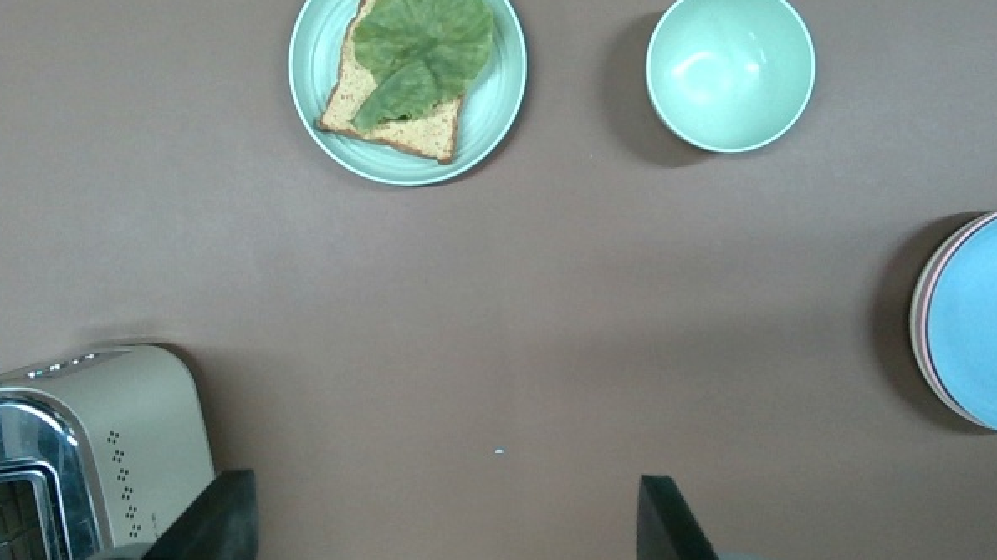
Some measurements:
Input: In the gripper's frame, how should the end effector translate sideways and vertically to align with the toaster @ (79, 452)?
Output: The in-plane displacement from the gripper axis to the toaster @ (79, 452) amounts to 9.8 inches to the left and 3.0 inches down.
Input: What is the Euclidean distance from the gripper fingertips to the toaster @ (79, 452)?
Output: The gap from the gripper tips to the toaster @ (79, 452) is around 13.9 inches.
